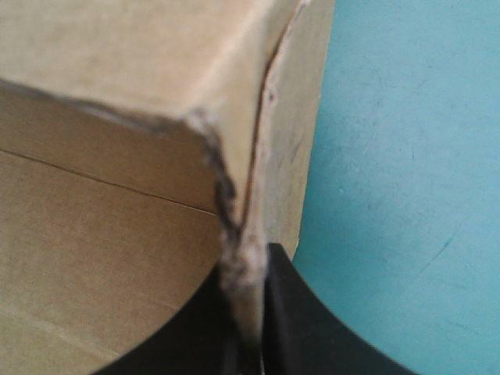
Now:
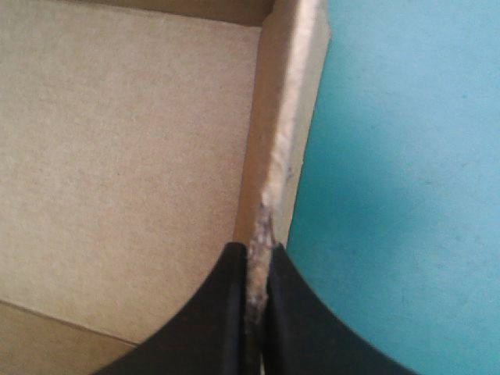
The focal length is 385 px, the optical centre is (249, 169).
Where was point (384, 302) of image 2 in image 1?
[399, 160]
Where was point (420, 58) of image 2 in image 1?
out of view
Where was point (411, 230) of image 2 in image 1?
[419, 102]
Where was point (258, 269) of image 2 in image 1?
moved
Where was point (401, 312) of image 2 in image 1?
[413, 166]
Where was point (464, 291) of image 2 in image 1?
[460, 145]
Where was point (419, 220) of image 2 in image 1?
[425, 93]
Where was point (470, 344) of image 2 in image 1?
[467, 188]
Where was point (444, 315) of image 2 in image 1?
[446, 166]
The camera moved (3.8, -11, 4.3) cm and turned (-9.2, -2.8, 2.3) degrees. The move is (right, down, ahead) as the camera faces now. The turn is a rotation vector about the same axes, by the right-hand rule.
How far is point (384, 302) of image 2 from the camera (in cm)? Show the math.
In image 1: (399, 160)
Lens distortion: small
With the camera's turn undone = (399, 160) rotated by (9.2, 2.8, -2.3) degrees = (422, 90)
Disparity in y = 90 - 302 = -212 px
Pixels from centre = 90 - 169 = -79 px
Depth = (focal length * move down - pixels from centre * move ahead) / disparity = (385 * (-11) - (-79) * 4.3) / (-212) = (-4235 - (-339.7)) / (-212) = -3895.3 / (-212) = 18.4 cm
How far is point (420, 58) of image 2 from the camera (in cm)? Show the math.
In image 1: out of view, so can't triangulate
Depth ≈ 16.7 cm
